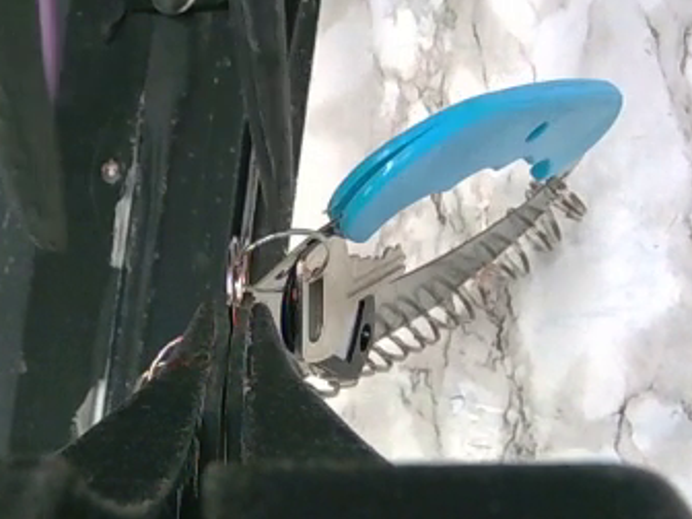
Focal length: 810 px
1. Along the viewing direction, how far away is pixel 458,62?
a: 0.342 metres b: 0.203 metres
a
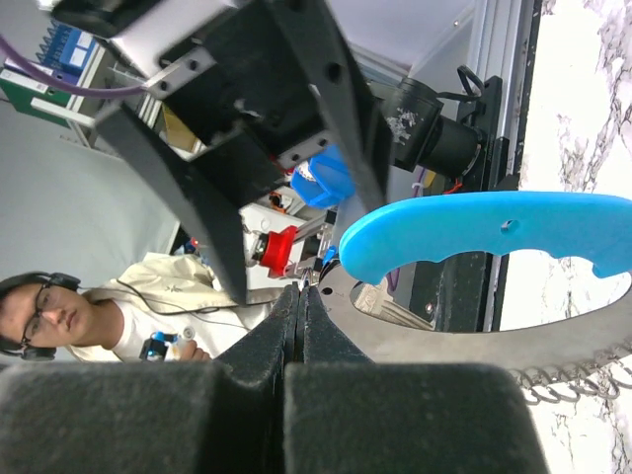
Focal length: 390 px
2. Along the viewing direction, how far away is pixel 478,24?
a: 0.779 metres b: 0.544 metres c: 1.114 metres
b
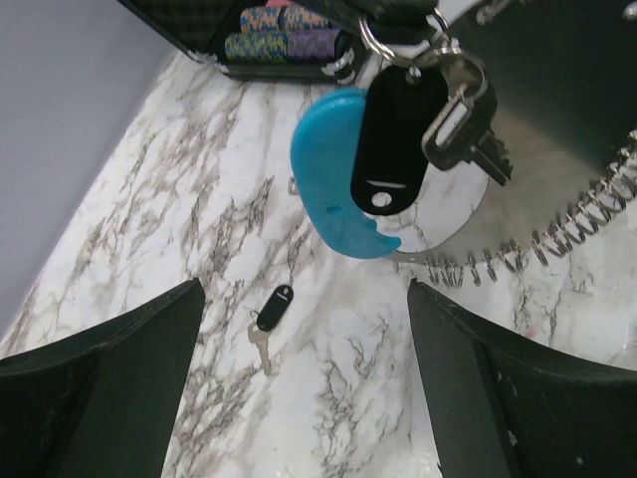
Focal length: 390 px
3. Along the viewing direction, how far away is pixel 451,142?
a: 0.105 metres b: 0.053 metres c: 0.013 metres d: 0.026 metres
a
